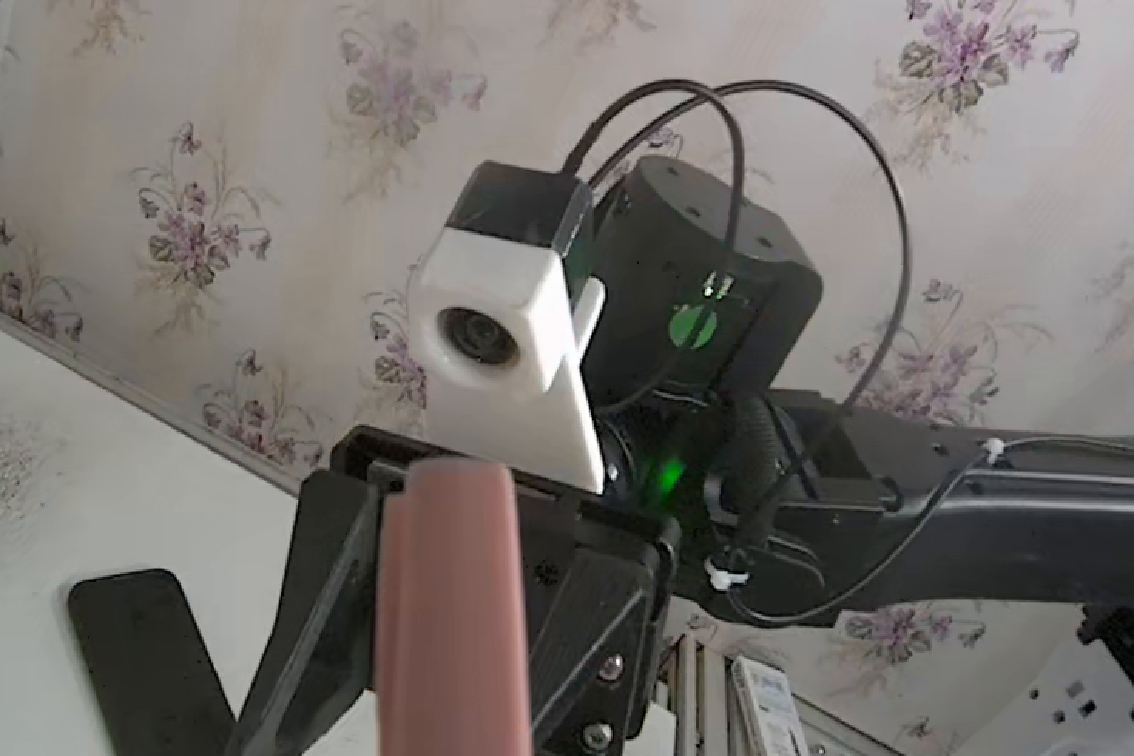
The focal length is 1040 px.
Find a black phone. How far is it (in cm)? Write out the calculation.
Position in the image: (138, 637)
Opposite edges: (97, 702), (211, 664)
Apparent size = √((211 - 97)² + (702 - 664)²) = 120 px
True size ≈ 7.1 cm
Distance from the camera = focal length · true size / apparent size = 1040 · 7.1 / 120 = 61.5 cm
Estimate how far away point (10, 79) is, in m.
0.836
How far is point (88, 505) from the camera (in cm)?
74.1
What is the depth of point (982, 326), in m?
0.768
